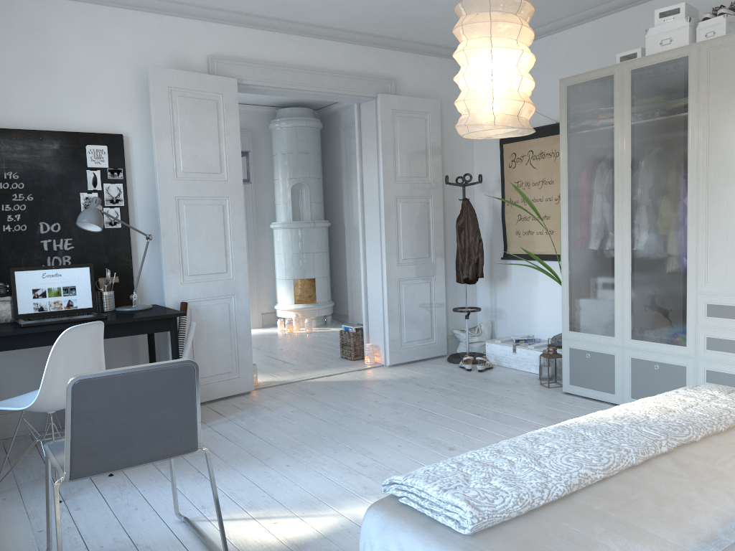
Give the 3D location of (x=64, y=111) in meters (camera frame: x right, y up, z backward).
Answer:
(-1.95, 1.13, -4.10)

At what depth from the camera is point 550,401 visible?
4325mm

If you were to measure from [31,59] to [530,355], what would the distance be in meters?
4.13

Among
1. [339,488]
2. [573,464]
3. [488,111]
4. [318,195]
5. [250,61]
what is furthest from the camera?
[318,195]

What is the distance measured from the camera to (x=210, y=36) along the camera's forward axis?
4606 mm

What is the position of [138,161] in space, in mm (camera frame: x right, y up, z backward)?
(-1574, 866, -4368)

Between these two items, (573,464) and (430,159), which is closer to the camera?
(573,464)

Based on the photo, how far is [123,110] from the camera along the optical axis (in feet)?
14.1

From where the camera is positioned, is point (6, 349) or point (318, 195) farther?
point (318, 195)

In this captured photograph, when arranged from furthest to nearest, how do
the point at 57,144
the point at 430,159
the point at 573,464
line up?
the point at 430,159 > the point at 57,144 > the point at 573,464

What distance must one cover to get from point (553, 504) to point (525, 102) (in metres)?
1.63

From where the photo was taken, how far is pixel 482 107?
8.37 ft

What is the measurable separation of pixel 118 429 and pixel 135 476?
1311mm

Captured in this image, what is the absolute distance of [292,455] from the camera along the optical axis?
348 cm

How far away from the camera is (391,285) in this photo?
218 inches

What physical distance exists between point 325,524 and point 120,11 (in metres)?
3.58

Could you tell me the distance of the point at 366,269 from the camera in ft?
19.1

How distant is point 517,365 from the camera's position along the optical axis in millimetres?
5294

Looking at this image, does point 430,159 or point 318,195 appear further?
point 318,195

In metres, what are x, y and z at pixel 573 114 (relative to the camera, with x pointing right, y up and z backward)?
(2.26, 1.90, -6.99)

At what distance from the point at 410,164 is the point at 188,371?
3778 millimetres

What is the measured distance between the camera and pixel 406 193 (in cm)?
557

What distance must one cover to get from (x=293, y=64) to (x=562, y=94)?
2062 mm
